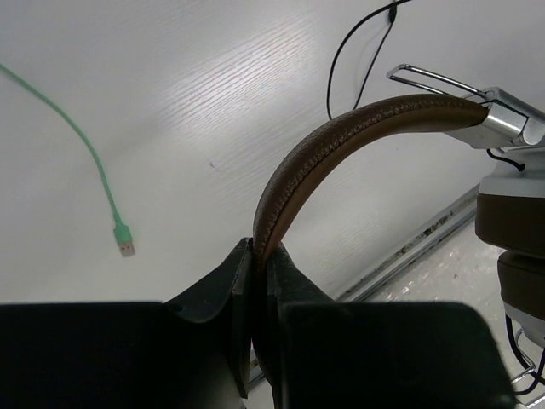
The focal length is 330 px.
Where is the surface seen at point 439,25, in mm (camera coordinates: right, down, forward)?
(200, -223, 401)

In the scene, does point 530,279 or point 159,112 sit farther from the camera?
point 159,112

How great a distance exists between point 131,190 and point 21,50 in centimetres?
16.6

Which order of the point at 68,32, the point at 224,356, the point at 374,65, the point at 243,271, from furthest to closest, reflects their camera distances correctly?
the point at 374,65 → the point at 68,32 → the point at 243,271 → the point at 224,356

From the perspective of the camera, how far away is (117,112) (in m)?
0.332

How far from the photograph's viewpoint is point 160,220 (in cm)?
33.9

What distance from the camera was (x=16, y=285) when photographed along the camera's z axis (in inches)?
12.34

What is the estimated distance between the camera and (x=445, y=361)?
30 mm

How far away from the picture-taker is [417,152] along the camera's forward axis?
39.4 cm

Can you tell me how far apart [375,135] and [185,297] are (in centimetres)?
8.5

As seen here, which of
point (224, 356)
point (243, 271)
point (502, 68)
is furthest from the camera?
point (502, 68)

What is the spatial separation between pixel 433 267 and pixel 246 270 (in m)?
0.356

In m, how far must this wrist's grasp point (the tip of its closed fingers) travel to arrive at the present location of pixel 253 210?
0.209

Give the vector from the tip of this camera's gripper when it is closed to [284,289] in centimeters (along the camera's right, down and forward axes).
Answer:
(0.8, 0.5, -6.2)

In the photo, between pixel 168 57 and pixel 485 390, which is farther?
pixel 168 57

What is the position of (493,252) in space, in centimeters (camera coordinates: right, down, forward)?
(27.3, 5.4, 41.2)

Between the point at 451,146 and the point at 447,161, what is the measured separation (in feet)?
0.065

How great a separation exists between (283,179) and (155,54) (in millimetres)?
291

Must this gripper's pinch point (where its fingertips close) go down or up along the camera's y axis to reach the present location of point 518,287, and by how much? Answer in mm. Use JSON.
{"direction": "down", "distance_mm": 20}

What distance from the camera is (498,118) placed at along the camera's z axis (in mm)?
125

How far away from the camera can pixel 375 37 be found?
15.15 inches

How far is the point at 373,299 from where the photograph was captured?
0.381m

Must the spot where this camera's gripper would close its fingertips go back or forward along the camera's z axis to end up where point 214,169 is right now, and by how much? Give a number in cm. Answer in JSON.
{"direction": "forward", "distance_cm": 20.0}

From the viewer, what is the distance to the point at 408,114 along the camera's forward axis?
0.392 feet

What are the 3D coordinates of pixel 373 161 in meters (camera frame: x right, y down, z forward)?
(0.113, -0.055, 0.383)

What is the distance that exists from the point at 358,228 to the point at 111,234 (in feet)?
0.858

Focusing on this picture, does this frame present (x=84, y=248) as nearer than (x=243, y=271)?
No
